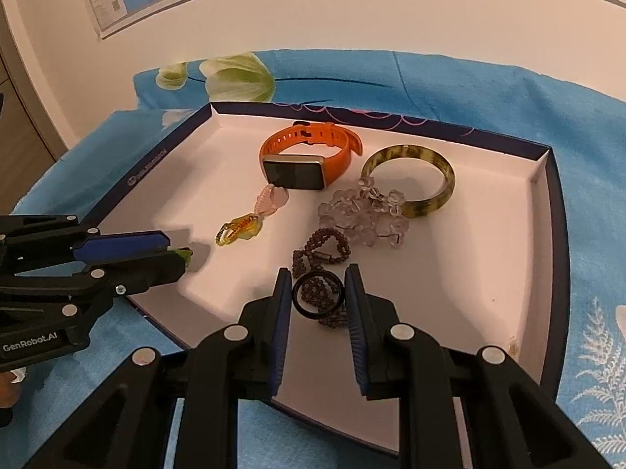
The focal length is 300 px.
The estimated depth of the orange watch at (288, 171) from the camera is 19.4 cm.
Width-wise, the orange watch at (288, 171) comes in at 6.6 cm.
